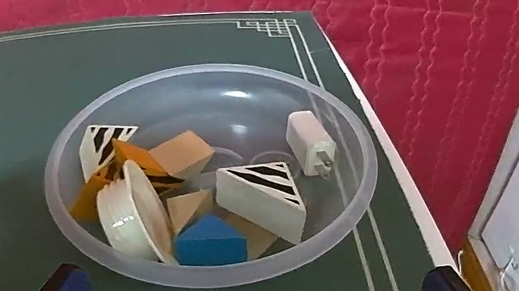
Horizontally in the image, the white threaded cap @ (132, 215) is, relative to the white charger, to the left.
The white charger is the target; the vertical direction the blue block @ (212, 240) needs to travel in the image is up.
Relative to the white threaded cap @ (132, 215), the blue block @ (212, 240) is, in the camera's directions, 0.04 m to the right, 0.02 m down and 0.02 m forward.
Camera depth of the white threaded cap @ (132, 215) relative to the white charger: closer.
